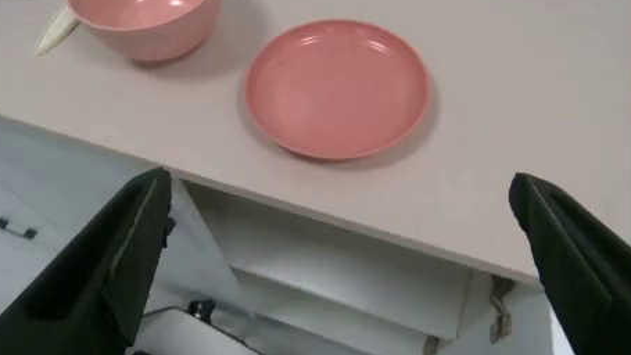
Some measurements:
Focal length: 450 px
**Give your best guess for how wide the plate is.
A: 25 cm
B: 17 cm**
B

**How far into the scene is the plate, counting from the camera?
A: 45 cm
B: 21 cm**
A

